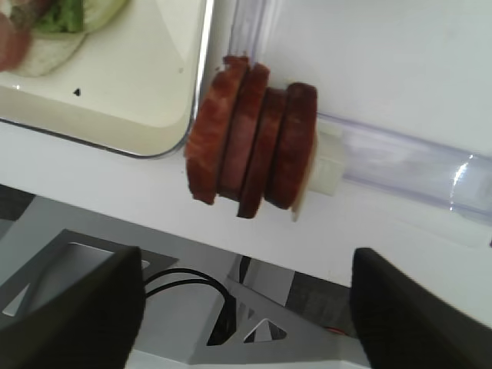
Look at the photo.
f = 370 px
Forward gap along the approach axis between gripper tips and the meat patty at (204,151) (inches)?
1.4 in
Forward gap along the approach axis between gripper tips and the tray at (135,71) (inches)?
4.6 in
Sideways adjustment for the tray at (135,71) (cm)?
6.1 cm left
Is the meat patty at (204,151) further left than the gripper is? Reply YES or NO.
YES
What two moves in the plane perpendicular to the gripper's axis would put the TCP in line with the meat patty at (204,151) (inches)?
0.6 in left / 1.2 in up
